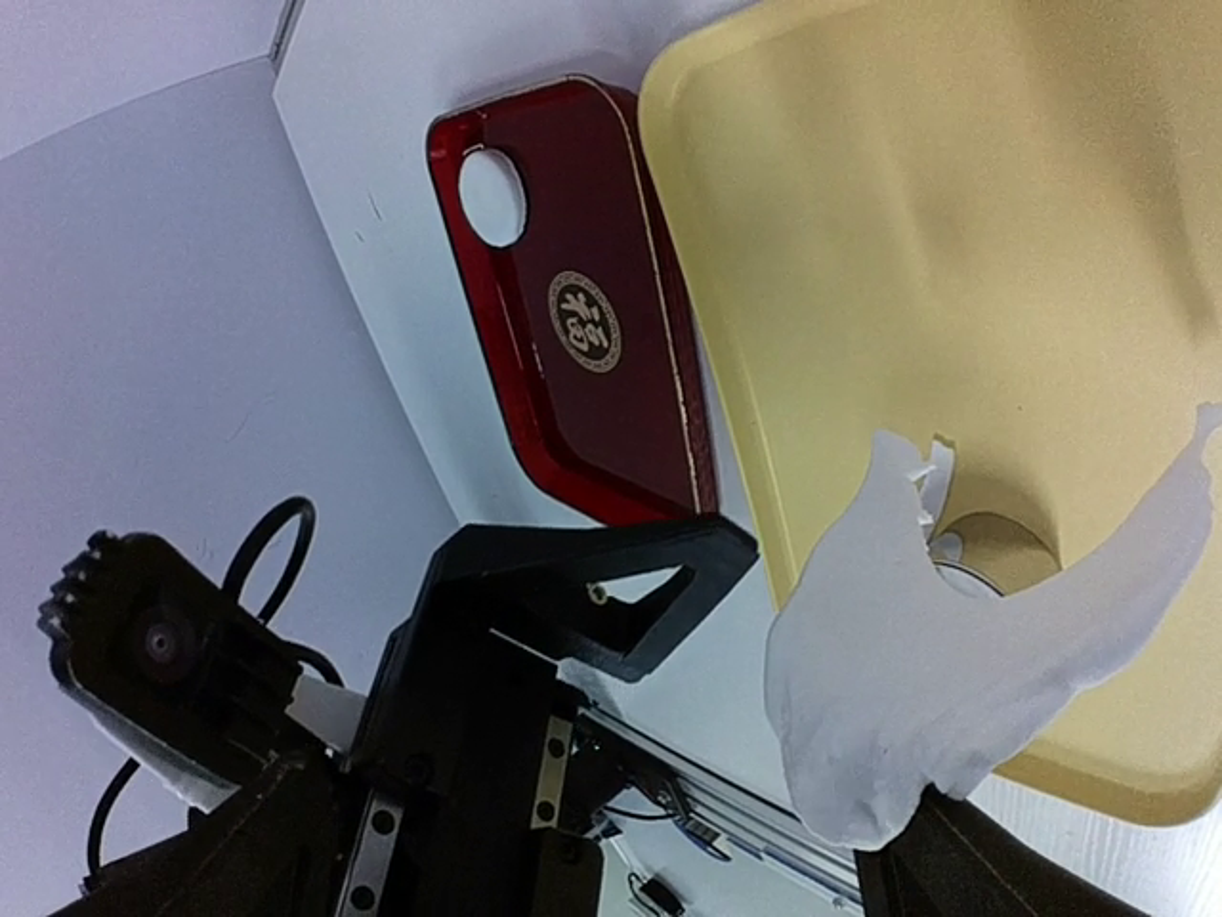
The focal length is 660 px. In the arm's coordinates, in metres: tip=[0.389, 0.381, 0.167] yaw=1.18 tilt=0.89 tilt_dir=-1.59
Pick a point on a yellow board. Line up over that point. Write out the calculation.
Yellow board: at (944, 211)
Going straight down, the gripper lands at: (1012, 384)
Offset right in the image ≈ -0.038 m
Offset up in the image ≈ 0.042 m
Image right, in the arm's axes = (cos(yaw), sin(yaw)) = (cos(1.18), sin(1.18)) = (0.381, 0.925)
Image up, in the arm's axes = (-sin(yaw), cos(yaw)) = (-0.925, 0.381)
Move = offset right * image right + offset up * image up = -0.038 * (0.381, 0.925) + 0.042 * (-0.925, 0.381) = (-0.053, -0.019) m
New position = tip + move = (0.389, 0.381) + (-0.053, -0.019) = (0.336, 0.362) m
Length of the move = sqrt((-0.053)^2 + (-0.019)^2) = 0.056 m
Lined up before the move (within 0.02 m)? 0.056 >= 0.02, so no
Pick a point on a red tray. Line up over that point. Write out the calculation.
Red tray: at (579, 306)
Going straight down, the gripper lands at: (1012, 384)
Offset right in the image ≈ -0.205 m
Offset up in the image ≈ -0.066 m (measured parallel to the ground, though from here the point appears above the landing spot)
Image right, in the arm's axes = (cos(yaw), sin(yaw)) = (cos(1.18), sin(1.18)) = (0.381, 0.925)
Image up, in the arm's axes = (-sin(yaw), cos(yaw)) = (-0.925, 0.381)
Move = offset right * image right + offset up * image up = -0.205 * (0.381, 0.925) + (-0.066) * (-0.925, 0.381) = (-0.017, -0.215) m
New position = tip + move = (0.389, 0.381) + (-0.017, -0.215) = (0.372, 0.166) m
Length of the move = sqrt((-0.017)^2 + (-0.215)^2) = 0.216 m
Lined up before the move (within 0.02 m)? 0.216 >= 0.02, so no
